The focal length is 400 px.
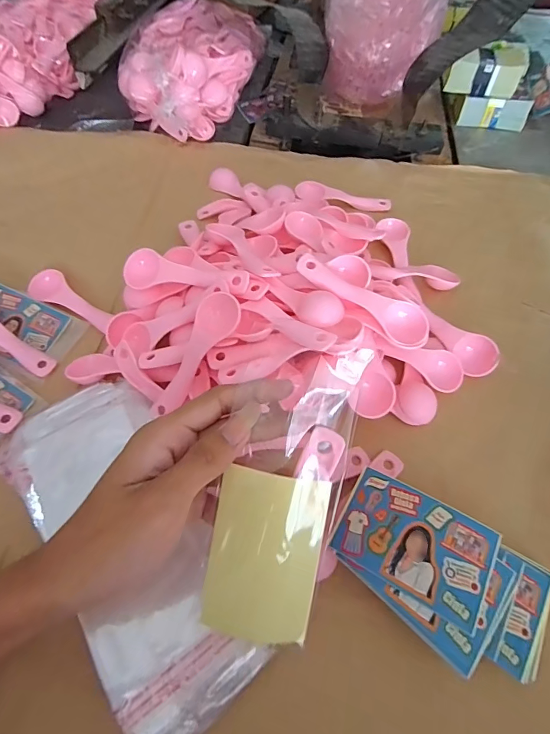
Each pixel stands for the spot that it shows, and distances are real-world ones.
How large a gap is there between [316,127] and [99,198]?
0.976 ft

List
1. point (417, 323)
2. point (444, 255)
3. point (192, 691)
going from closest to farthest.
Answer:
point (192, 691)
point (417, 323)
point (444, 255)

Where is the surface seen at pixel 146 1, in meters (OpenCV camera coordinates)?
(-0.192, -0.545, 0.564)

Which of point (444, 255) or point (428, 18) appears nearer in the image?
point (444, 255)

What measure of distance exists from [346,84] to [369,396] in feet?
1.524

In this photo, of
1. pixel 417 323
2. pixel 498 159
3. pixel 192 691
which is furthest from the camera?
pixel 498 159

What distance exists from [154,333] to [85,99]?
1.540 ft

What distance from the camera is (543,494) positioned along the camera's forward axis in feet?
1.001

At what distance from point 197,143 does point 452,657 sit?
57.8cm

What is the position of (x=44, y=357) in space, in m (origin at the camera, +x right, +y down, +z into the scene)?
(-0.209, -0.010, 0.363)

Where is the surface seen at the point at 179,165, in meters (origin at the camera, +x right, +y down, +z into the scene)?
(-0.124, -0.261, 0.500)

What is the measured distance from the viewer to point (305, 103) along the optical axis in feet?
1.755

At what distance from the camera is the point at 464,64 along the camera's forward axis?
513mm

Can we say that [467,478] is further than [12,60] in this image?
No

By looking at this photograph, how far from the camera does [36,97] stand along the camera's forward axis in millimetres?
525

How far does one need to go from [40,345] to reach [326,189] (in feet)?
1.136

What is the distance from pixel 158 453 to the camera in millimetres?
202

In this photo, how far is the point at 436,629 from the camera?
0.770 ft

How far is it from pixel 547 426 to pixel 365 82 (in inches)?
18.72

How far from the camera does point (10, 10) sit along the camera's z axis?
21.31 inches

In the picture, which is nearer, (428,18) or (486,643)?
(486,643)

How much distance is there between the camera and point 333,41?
0.484 metres

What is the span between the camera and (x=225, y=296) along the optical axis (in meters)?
0.297
